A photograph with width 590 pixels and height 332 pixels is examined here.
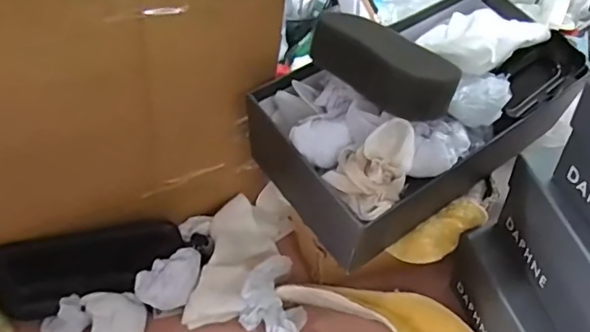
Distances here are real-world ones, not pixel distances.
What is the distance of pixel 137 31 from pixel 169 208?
0.204m

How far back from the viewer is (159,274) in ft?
1.688

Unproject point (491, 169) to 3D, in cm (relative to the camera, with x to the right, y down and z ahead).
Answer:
(20.0, 0.3, 49.6)

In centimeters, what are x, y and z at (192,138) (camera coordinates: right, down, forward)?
(-9.6, -2.5, 51.6)

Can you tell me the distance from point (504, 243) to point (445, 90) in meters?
0.191

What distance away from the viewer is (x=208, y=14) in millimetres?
418

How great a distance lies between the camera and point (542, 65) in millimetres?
484

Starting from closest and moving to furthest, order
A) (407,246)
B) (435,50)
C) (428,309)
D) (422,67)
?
(422,67), (435,50), (407,246), (428,309)

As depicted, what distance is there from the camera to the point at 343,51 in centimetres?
39.3

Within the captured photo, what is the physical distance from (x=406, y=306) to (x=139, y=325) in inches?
10.42

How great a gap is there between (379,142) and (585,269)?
0.577ft

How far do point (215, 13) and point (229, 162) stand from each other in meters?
0.170

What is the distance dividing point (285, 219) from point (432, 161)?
267 millimetres

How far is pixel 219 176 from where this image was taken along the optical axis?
21.74 inches

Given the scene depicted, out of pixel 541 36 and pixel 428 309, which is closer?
pixel 541 36

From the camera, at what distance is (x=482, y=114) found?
39.4 centimetres

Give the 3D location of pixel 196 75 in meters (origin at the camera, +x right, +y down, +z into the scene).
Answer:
(-0.083, -0.078, 0.467)

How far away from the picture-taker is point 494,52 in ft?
1.325

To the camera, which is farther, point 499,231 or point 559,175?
point 499,231

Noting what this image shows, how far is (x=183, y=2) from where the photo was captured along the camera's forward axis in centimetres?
40.9

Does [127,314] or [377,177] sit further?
[127,314]

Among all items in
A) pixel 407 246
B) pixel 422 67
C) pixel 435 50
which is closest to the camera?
pixel 422 67

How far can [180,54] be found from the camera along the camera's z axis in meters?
0.447
